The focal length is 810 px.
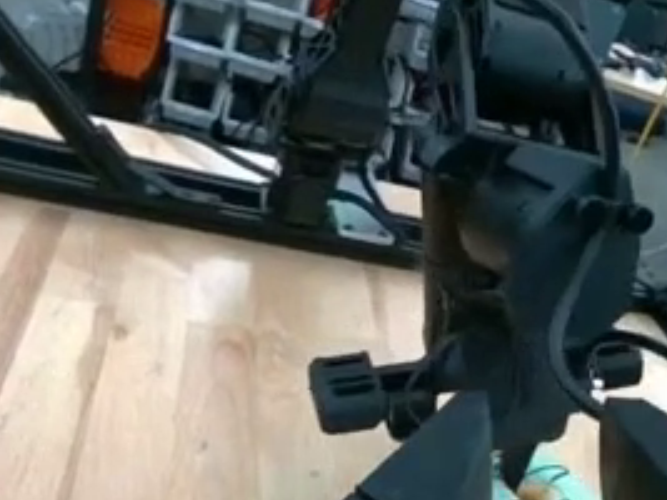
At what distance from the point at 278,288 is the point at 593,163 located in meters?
0.357

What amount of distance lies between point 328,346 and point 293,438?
105mm

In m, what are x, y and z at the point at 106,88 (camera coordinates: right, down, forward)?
(-0.658, -0.474, 2.547)

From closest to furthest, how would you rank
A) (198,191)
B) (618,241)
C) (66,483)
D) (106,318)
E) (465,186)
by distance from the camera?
1. (618,241)
2. (465,186)
3. (66,483)
4. (106,318)
5. (198,191)

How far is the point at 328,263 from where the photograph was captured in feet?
2.267

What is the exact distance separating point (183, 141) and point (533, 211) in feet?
1.806

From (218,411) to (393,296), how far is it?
218 mm

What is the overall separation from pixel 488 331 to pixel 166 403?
0.211m

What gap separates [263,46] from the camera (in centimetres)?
237.0

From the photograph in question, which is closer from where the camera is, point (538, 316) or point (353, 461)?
point (538, 316)

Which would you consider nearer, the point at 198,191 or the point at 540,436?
the point at 540,436

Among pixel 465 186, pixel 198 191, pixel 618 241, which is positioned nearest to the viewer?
pixel 618 241

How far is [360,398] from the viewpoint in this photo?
0.407 m

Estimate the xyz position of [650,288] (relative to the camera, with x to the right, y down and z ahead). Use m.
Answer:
(0.313, 0.038, 0.759)

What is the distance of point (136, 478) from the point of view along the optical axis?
438 millimetres

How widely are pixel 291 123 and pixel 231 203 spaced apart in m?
0.106

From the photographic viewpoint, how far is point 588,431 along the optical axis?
57.0 cm

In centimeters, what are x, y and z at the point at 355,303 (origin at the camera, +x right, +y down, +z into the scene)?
(2.0, 4.3, 64.5)

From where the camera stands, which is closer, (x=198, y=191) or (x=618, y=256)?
(x=618, y=256)

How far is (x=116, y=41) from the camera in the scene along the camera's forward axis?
100.46 inches

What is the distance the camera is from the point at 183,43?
238.9cm

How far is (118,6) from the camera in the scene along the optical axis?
253.1 cm

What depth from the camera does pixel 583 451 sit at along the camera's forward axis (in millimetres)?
547
